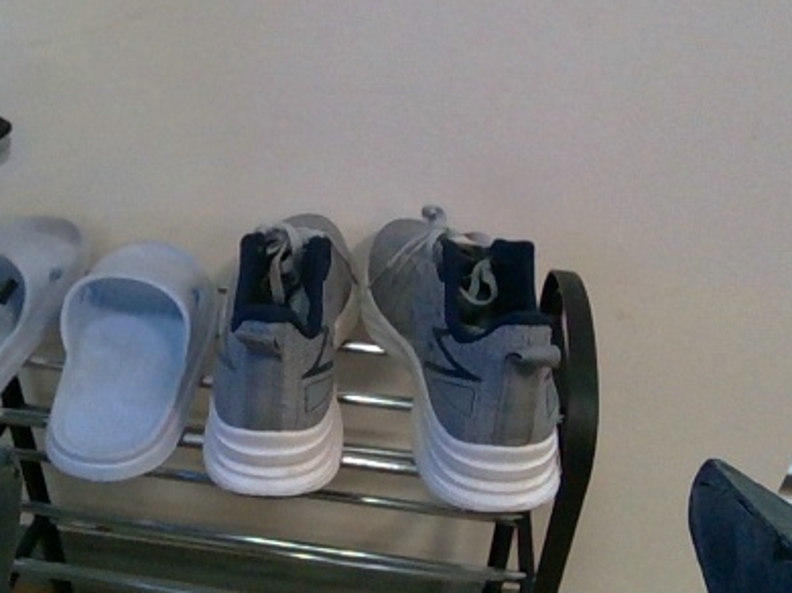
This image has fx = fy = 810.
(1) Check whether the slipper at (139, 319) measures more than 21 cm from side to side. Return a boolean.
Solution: false
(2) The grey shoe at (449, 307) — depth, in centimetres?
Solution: about 44.3 cm
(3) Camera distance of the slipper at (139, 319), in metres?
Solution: about 0.554 m
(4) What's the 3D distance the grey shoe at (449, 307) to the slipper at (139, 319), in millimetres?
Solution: about 221 mm
